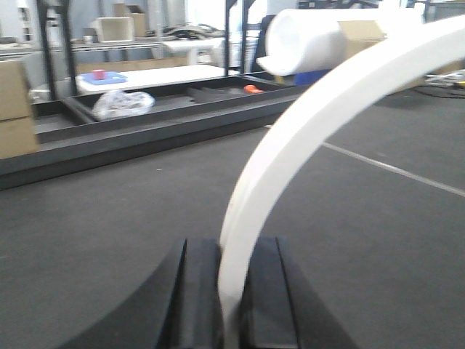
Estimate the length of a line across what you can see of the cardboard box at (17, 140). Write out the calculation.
Physical size ≈ 8.5 cm
Opposite edges: (14, 119), (19, 154)
Apparent size = √((19 − 14)² + (154 − 119)²) = 35 px
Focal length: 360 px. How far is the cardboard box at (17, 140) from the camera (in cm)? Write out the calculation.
Distance = focal length × physical size / apparent size = 360 × 8.5 / 35 = 87.4 cm
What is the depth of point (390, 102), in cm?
157.7
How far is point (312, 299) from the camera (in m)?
0.085
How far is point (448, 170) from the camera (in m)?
0.941
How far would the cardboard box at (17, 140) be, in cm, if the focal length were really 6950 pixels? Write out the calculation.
Distance = focal length × physical size / apparent size = 6950 × 8.5 / 35 = 1687.9 cm
